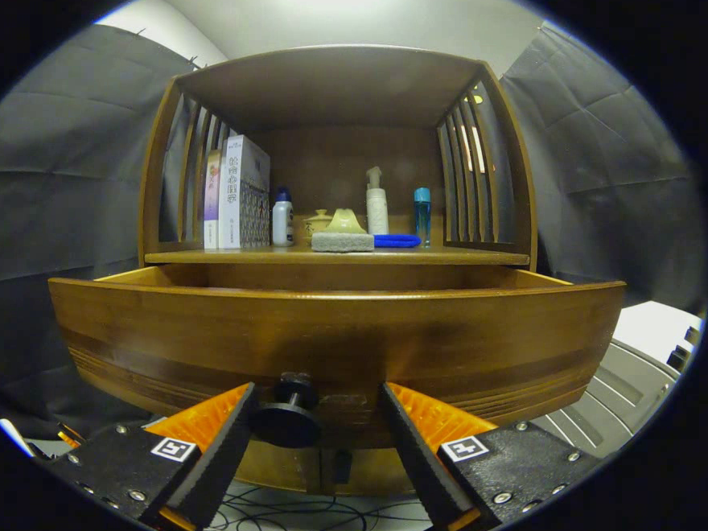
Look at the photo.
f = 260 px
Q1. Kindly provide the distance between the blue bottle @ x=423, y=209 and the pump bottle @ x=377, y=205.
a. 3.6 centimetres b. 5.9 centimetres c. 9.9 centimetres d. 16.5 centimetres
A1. c.

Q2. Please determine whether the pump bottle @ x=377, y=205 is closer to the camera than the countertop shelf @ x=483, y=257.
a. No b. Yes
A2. a.

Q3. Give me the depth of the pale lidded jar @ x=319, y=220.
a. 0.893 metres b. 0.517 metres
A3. b.

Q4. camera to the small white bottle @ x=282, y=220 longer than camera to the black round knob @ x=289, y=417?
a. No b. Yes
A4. b.

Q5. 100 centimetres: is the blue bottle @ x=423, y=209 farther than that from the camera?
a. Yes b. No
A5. b.

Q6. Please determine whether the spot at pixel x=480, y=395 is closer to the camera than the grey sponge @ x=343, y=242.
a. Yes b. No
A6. a.

